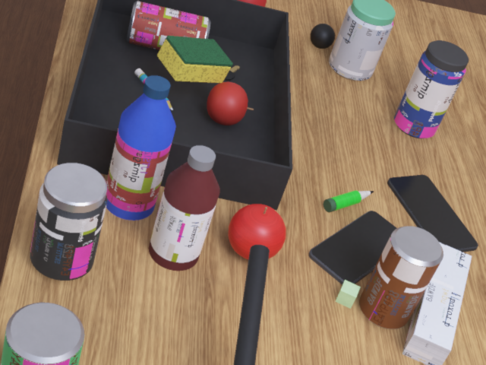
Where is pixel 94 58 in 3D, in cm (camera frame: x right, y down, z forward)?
(-22.5, -18.7, 143.1)

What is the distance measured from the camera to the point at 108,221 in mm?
1184

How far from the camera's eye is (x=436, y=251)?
1111mm

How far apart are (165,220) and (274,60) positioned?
1.724 feet

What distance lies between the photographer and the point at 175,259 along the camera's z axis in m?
1.138

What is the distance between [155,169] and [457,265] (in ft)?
1.357

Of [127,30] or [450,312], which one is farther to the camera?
[127,30]

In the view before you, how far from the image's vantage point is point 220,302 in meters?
1.131

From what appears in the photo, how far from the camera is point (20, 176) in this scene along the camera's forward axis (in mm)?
2113

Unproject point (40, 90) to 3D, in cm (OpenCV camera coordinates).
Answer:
(-50.6, -22.9, 236.0)

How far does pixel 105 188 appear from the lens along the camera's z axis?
104.2cm

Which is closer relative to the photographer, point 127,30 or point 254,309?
point 254,309

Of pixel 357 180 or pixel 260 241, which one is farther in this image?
pixel 357 180

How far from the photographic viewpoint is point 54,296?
107.3cm

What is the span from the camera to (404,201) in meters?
1.354

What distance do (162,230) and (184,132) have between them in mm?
265

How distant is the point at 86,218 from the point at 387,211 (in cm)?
48.9
